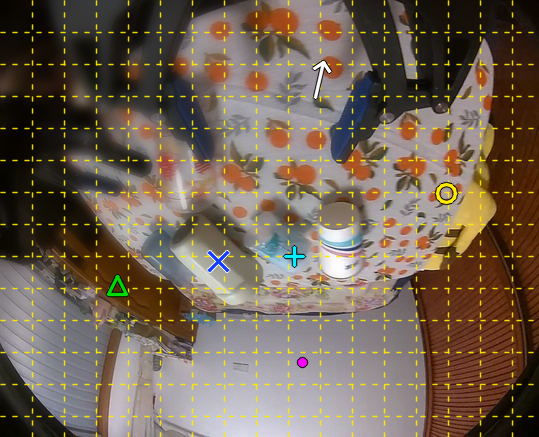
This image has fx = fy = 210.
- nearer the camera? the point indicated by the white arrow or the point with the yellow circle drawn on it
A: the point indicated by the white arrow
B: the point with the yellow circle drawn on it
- A
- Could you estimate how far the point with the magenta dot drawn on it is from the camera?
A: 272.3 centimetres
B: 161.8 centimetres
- B
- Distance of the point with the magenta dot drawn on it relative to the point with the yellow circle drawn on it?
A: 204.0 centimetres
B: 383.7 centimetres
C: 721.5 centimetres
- A
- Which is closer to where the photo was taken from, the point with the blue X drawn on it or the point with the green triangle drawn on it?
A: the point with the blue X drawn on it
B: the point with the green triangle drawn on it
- A
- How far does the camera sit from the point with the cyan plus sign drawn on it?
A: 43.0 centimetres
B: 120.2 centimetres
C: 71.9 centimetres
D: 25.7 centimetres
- D
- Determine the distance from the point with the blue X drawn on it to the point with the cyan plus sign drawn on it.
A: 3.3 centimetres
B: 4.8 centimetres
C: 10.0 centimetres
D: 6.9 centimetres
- C
